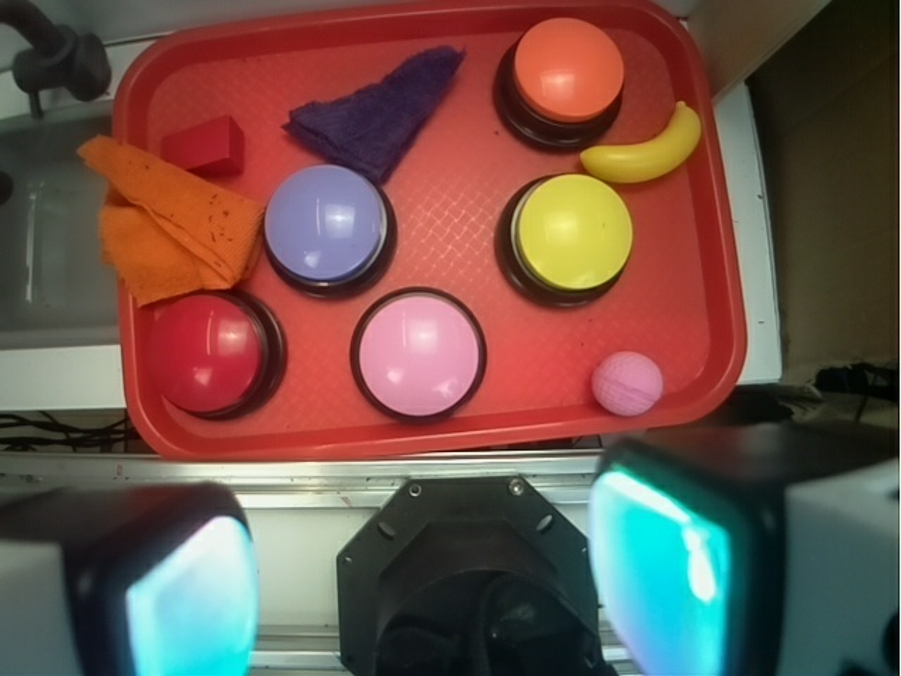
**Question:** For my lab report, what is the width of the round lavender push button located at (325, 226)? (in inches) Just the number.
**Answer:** 3.0

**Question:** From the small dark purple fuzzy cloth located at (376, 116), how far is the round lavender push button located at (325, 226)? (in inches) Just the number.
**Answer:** 3.4

